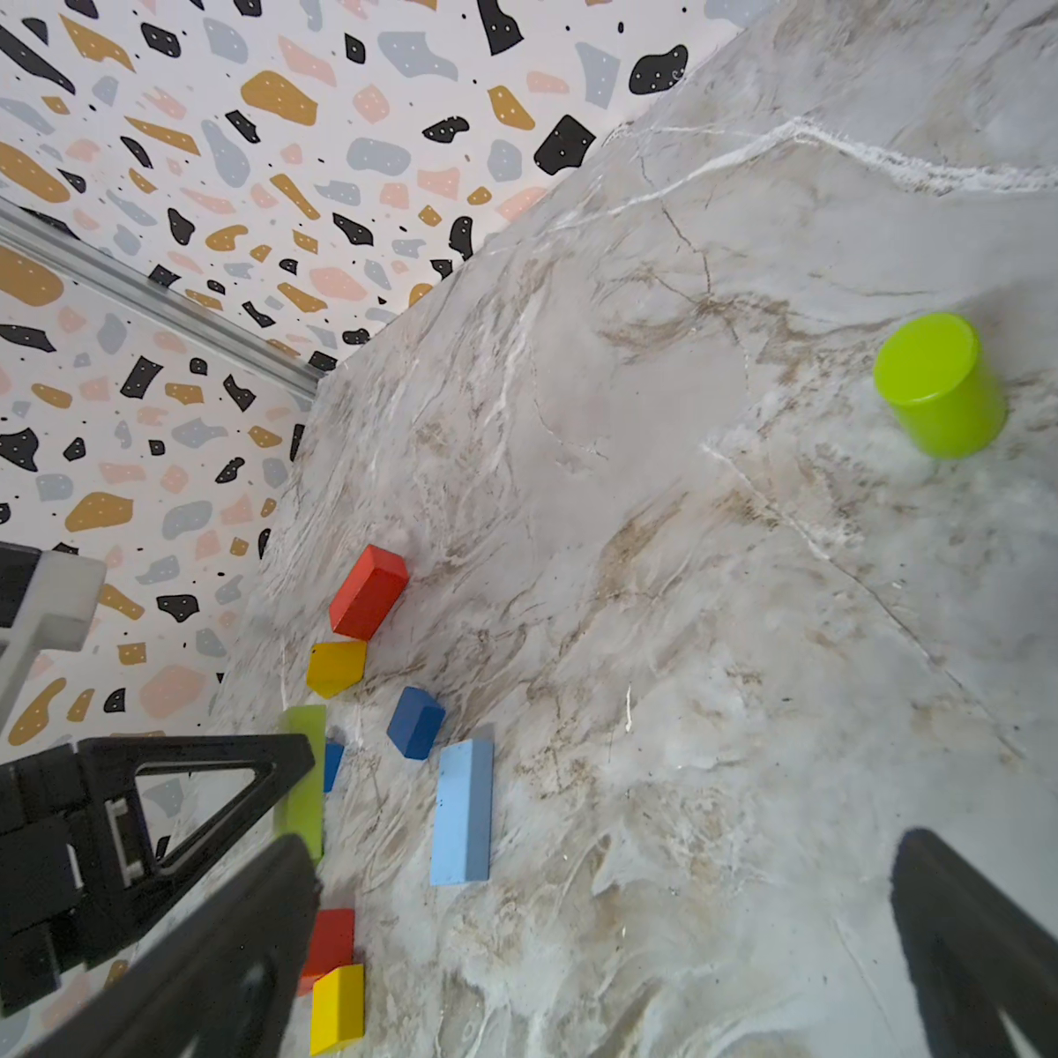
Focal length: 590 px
wondering how long the green cylinder near column 937, row 383 is
=> 0.045 m.
Which one's nearer, the red block near column 367, row 597 or the light blue block near column 467, row 762?
=> The light blue block.
What's the range from the camera to the small yellow cube near column 338, row 994?
=> 0.309 m.
How far does the camera sit from the green cylinder near column 937, row 383?
=> 0.173 m.
